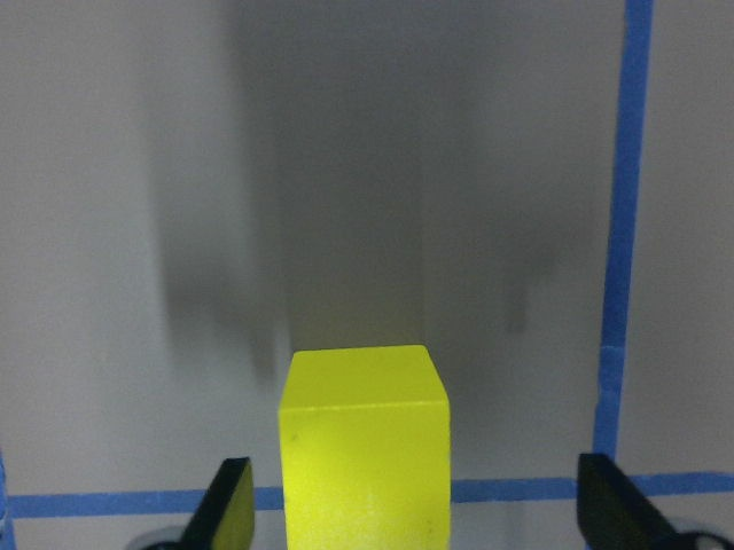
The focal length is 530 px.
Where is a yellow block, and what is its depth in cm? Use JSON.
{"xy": [362, 415], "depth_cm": 15.4}
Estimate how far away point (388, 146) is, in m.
0.186
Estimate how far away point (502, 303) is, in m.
0.199
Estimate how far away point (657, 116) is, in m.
0.188
